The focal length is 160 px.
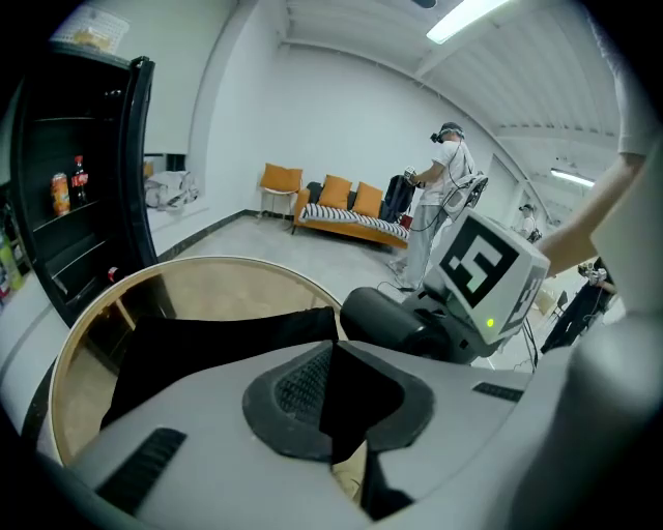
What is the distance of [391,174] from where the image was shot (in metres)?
2.156

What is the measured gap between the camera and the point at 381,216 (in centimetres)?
228.5

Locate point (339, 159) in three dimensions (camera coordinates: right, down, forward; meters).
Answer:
(0.083, -1.516, 2.026)

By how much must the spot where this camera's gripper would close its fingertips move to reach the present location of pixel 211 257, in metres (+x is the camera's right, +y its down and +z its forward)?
(-0.335, -0.072, 0.249)

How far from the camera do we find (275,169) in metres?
1.858

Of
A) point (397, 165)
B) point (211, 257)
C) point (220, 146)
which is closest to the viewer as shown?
point (211, 257)

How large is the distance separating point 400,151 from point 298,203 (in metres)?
1.773

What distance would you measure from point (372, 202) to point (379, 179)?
0.439m

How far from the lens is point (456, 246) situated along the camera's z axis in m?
0.106

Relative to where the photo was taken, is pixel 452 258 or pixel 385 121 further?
pixel 385 121

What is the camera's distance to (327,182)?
204.5 cm

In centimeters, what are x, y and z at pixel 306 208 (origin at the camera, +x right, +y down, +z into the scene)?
(-31.1, -63.2, 170.4)

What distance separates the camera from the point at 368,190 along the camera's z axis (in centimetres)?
213.7

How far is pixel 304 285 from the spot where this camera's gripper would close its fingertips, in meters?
0.303

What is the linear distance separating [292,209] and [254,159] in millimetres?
936

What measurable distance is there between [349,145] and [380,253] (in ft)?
5.315

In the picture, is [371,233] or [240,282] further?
[371,233]

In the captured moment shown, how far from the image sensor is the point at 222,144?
1.119m

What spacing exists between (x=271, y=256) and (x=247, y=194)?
1.406 metres

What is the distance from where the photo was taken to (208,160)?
102.8cm

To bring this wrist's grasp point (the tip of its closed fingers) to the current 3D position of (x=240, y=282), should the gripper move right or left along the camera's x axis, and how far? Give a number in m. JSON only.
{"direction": "left", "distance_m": 0.255}

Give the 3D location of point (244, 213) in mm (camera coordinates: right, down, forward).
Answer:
(-1348, -769, 2141)

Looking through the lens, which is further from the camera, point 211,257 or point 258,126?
point 258,126

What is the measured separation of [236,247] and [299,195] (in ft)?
3.067

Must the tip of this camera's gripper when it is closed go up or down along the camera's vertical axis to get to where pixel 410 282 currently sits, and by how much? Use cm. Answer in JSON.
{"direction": "down", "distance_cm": 11.4}

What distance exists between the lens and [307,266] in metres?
1.328

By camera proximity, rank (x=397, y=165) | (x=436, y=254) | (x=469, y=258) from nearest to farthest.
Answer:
(x=469, y=258), (x=436, y=254), (x=397, y=165)
